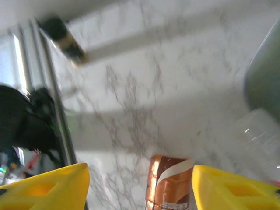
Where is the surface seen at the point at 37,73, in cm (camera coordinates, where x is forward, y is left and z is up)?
(38.7, 23.1, 7.5)

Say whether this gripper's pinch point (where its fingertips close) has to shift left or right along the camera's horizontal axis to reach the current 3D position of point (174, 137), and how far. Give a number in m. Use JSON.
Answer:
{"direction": "right", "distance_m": 0.058}

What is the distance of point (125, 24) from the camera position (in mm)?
393

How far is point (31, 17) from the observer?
43.9cm

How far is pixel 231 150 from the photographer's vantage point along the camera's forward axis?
0.27 meters

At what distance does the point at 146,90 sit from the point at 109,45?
142 millimetres

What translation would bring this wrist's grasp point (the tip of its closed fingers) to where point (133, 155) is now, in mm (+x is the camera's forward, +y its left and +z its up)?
(195, 12, -46)

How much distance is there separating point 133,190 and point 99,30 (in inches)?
13.70

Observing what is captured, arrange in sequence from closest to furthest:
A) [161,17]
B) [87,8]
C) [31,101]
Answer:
[31,101] < [161,17] < [87,8]

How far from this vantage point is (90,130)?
317 millimetres

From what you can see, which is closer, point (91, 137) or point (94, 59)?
point (91, 137)

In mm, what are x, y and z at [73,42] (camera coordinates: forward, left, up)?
(325, 125, 121)

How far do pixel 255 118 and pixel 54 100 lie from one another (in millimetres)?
358

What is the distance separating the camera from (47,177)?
73 mm

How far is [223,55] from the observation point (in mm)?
325

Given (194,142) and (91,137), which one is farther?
(91,137)

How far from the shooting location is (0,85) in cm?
22.7

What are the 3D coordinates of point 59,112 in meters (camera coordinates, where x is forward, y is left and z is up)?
(0.341, 0.160, -0.012)

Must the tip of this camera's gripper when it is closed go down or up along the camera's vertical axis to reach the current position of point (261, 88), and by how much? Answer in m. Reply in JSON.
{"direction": "up", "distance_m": 0.061}

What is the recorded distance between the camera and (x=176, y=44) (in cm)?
35.1

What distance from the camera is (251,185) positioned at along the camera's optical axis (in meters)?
0.07

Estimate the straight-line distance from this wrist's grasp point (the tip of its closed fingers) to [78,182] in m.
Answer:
0.03

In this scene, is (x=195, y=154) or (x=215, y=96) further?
(x=215, y=96)

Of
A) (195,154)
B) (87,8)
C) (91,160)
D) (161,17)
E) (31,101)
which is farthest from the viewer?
(87,8)

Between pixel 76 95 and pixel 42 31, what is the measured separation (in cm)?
12.6

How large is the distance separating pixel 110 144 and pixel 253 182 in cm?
25.4

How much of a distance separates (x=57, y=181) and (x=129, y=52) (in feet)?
1.08
